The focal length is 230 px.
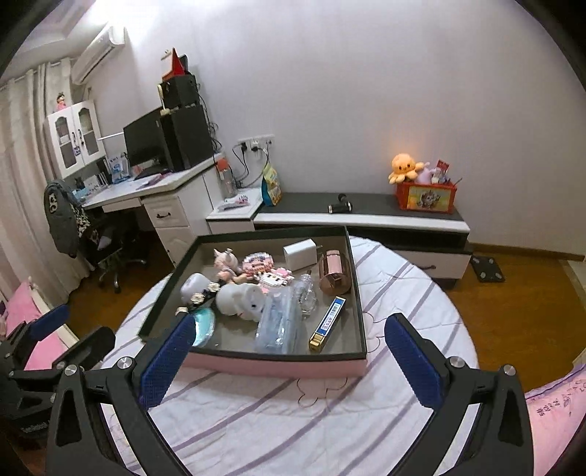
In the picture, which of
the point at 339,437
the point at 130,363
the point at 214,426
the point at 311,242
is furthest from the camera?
the point at 311,242

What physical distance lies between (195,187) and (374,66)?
1.21 m

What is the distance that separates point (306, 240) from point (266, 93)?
115.3 centimetres

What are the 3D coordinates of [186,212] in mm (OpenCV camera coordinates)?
(-542, -206, 1109)

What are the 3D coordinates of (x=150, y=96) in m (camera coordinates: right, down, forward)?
(-1.072, -1.200, 1.200)

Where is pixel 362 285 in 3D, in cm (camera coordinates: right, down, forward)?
(11.1, 5.2, 32.8)

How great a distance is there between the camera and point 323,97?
1.03m

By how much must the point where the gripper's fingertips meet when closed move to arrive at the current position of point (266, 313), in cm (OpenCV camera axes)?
(-2.6, 3.4, 11.8)

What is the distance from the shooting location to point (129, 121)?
136.2cm

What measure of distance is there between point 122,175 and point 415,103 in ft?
7.90

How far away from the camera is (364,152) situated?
1171 mm

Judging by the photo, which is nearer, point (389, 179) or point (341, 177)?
point (389, 179)

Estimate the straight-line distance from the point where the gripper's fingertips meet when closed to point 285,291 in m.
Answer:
0.13

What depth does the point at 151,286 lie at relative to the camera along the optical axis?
1496 millimetres

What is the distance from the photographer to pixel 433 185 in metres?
0.96

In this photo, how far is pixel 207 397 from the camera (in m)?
0.22

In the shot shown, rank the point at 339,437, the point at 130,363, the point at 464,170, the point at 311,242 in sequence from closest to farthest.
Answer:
the point at 130,363
the point at 339,437
the point at 311,242
the point at 464,170

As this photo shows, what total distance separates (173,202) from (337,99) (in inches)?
41.12

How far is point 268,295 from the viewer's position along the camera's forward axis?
263 mm

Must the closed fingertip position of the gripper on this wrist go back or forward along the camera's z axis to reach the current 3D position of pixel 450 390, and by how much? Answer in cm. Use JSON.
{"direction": "back", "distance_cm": 8.0}

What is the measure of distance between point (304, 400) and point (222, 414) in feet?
0.32

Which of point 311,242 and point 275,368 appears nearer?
point 275,368

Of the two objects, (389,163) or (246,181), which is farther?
(246,181)

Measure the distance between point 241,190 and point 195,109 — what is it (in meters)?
0.63

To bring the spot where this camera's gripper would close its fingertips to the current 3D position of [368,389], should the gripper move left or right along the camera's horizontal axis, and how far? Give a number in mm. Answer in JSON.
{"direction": "right", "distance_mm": 87}

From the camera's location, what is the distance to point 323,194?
53.26 inches

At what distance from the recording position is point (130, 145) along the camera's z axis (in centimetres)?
130.0
